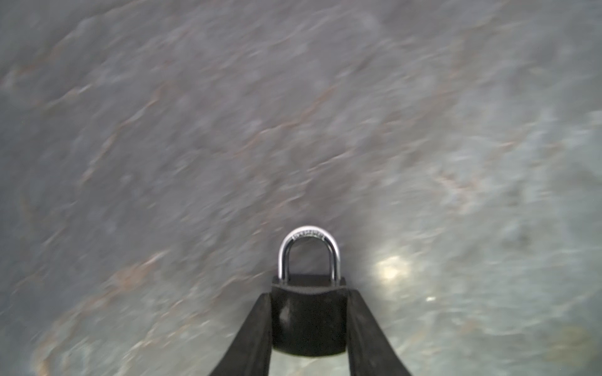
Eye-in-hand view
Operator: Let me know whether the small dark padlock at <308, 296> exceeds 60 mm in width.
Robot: no
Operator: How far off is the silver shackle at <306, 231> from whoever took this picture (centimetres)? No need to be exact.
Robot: Estimated at 9 cm.
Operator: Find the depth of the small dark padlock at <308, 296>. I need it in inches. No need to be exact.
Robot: Roughly 3 in.
